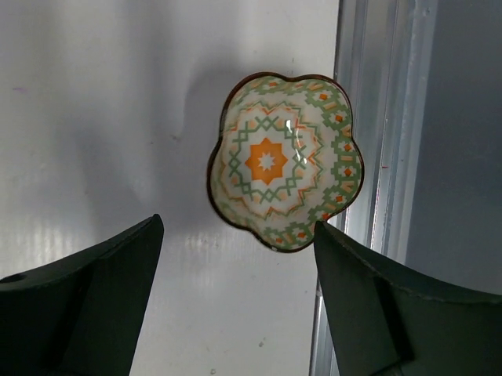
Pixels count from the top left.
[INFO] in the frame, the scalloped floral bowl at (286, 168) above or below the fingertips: Above
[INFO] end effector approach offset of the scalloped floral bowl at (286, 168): 6.0 centimeters
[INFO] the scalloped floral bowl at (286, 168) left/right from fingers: Right: 2.9 centimeters
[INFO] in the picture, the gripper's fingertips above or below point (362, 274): Above
